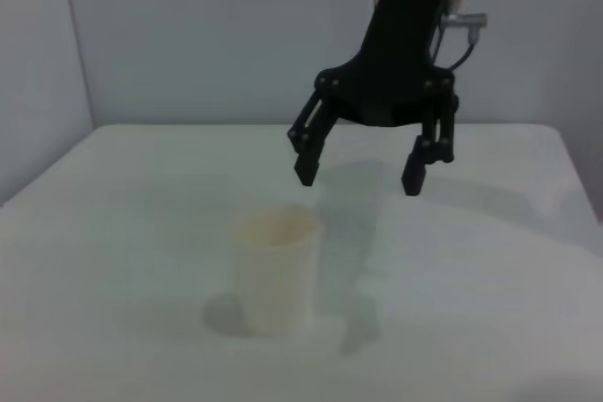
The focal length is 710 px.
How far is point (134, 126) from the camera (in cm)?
98.0
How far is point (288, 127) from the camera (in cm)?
92.5
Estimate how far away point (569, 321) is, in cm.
51.6
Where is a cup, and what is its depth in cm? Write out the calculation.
Pixel: (274, 269)
Edges: (277, 206), (277, 335)
Size in the image = 335 - 206 = 129 px
Actual size ≈ 9.4 cm
Distance = focal length · actual size / size in the image = 710 · 9.4 / 129 = 51.7 cm
